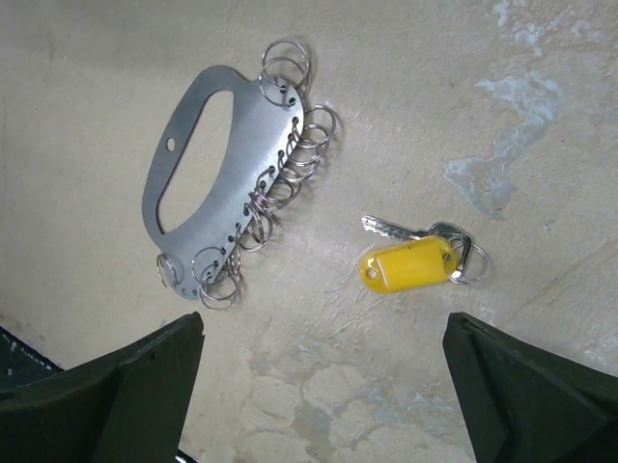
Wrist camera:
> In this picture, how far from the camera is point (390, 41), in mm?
187 millimetres
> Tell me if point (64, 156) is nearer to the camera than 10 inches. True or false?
False
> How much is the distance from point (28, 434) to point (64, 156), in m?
0.302 metres
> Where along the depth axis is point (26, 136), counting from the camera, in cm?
33.6 centimetres
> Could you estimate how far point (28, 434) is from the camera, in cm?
6.3 centimetres
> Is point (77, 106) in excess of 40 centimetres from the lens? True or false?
False
